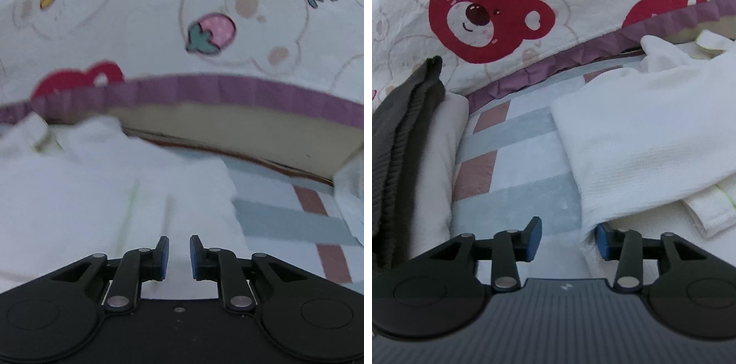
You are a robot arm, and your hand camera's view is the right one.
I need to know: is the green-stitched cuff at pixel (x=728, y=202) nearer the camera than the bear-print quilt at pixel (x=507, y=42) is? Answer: yes
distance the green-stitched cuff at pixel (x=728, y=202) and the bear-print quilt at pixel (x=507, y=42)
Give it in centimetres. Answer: Somewhere around 43.6 cm.
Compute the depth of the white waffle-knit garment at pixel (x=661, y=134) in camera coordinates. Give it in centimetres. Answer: The white waffle-knit garment at pixel (x=661, y=134) sits about 15.5 cm away.
